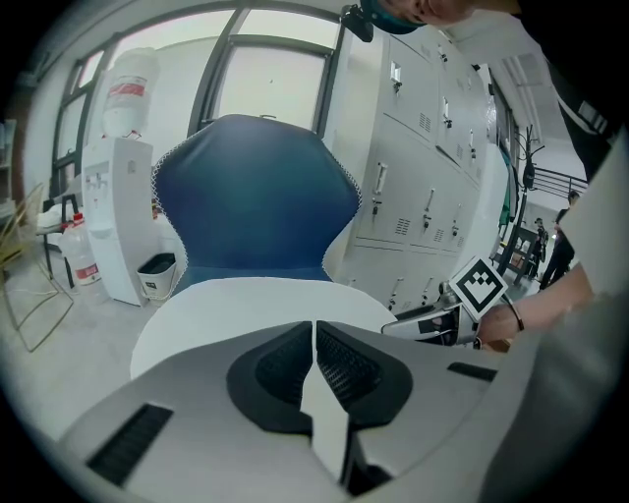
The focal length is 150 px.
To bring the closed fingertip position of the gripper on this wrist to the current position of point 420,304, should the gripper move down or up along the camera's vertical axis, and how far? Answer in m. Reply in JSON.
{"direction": "down", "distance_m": 0.319}

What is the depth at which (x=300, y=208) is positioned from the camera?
35.0cm

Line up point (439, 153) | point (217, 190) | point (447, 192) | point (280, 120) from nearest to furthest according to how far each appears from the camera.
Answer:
point (217, 190)
point (439, 153)
point (447, 192)
point (280, 120)

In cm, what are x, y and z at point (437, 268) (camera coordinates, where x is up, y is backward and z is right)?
(-12.2, -76.0, 76.5)

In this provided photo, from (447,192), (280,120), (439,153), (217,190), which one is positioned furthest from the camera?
(280,120)

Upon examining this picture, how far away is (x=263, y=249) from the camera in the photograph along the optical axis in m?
0.360

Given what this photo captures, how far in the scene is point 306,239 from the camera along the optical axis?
38.6cm

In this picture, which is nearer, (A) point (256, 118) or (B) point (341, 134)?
(A) point (256, 118)

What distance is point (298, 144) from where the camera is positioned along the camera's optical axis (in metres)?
0.329

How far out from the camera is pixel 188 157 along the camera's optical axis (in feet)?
0.741

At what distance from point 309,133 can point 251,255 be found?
37.0 centimetres

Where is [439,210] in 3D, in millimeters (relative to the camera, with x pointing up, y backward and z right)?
(189, -593, 620)

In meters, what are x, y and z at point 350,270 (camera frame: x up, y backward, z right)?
(-0.088, -0.590, 0.148)

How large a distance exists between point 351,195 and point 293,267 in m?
0.250

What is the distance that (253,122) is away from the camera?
0.290 m

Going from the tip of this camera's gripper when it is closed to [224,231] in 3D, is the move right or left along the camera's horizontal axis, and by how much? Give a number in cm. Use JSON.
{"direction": "left", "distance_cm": 21.3}

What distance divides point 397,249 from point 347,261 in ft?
0.818

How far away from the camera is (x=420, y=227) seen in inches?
23.51

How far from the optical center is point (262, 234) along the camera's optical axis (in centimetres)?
34.4

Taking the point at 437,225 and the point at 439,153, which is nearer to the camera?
the point at 439,153

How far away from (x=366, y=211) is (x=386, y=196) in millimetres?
102

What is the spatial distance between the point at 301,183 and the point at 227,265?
0.275 m

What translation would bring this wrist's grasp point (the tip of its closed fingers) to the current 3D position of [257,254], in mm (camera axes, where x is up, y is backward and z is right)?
(38, -251, -149)

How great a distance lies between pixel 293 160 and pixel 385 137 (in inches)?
14.06

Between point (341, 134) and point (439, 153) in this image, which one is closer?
point (439, 153)

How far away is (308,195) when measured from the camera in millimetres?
346

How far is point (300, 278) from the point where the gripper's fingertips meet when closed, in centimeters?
28.8
